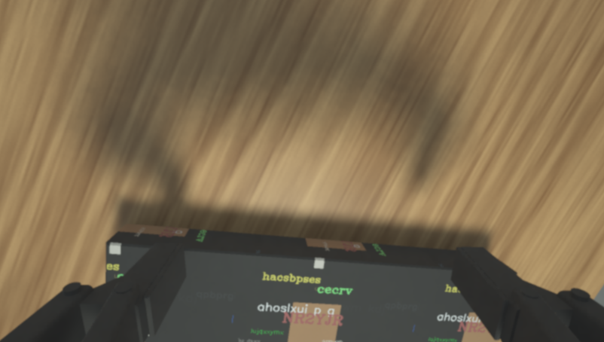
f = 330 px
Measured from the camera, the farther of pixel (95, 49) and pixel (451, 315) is pixel (451, 315).
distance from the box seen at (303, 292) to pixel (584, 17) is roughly 0.18 metres
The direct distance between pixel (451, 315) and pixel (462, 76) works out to 0.11 metres.
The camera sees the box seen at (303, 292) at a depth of 0.15 metres.
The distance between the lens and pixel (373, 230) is 0.17 metres.
